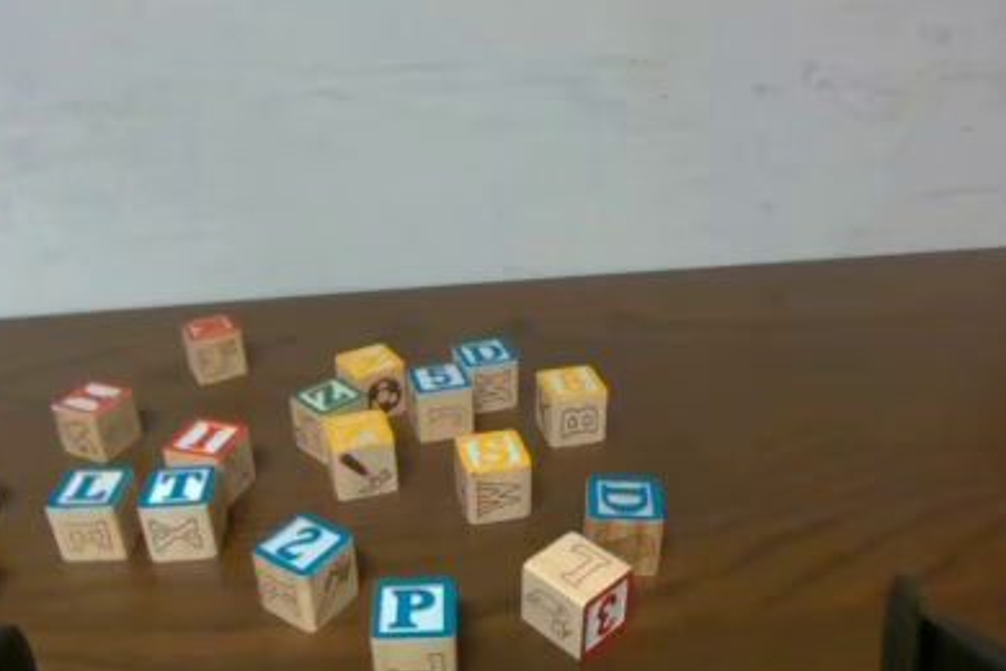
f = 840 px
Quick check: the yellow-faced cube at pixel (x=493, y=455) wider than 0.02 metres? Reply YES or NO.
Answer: YES
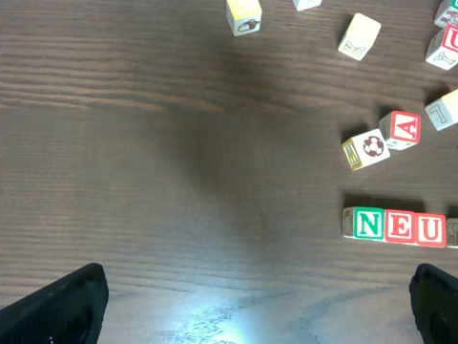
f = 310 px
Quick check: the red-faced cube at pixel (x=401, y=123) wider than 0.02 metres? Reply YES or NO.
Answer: YES
